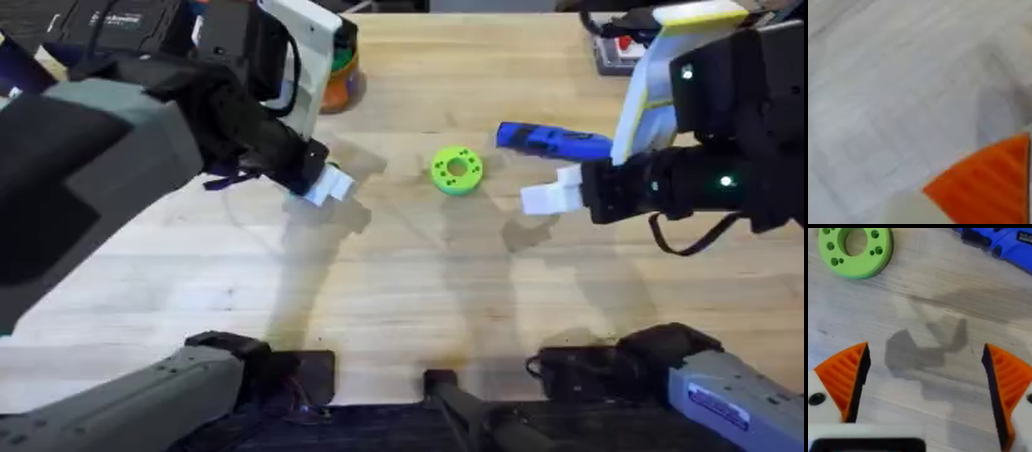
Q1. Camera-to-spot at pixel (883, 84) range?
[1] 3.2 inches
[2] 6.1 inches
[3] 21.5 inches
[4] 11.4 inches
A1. [4]

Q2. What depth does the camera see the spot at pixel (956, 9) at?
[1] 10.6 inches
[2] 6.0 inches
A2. [1]

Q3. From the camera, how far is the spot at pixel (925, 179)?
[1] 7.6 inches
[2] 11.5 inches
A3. [2]

